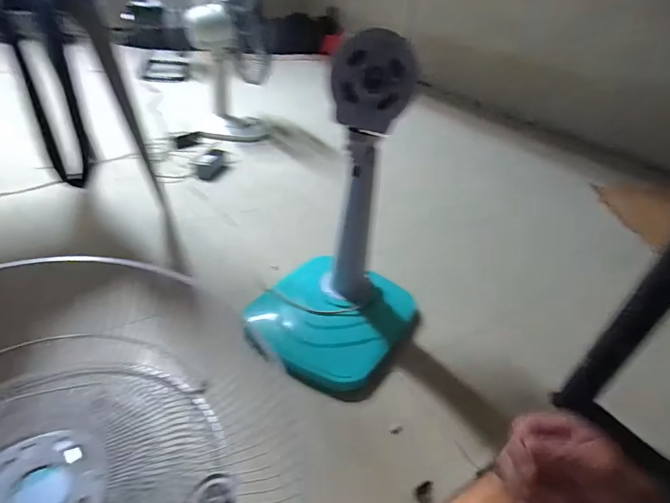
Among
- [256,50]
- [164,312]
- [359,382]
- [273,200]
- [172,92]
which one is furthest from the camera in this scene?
[172,92]

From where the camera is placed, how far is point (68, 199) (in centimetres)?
102.9

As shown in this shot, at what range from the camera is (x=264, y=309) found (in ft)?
2.315

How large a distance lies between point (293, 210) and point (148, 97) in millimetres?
1297

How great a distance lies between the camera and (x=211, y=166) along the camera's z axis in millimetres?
1228

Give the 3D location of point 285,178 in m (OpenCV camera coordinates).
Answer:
(-0.150, -0.220, 1.165)

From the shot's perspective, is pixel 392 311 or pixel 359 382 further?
pixel 392 311

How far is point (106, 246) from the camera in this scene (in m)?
0.859

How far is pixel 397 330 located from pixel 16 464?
0.541 m

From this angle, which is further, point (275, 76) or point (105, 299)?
point (275, 76)

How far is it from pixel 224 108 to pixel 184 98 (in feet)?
1.740

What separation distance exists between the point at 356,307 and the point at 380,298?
7.6 centimetres

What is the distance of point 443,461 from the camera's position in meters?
0.548

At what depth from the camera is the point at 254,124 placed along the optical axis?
1502 mm

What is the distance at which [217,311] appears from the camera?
0.733 m

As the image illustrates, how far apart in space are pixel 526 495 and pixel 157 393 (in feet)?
1.545

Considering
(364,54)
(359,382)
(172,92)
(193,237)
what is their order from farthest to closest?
(172,92) > (193,237) > (359,382) > (364,54)

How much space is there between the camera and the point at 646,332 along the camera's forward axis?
49.3 centimetres

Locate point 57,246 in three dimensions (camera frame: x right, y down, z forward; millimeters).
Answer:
(-599, -12, 835)

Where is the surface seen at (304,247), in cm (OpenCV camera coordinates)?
(-7.3, -0.9, 91.5)

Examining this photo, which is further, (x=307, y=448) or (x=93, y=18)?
(x=93, y=18)

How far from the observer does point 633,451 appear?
0.596 meters

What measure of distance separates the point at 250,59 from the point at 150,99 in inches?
29.14
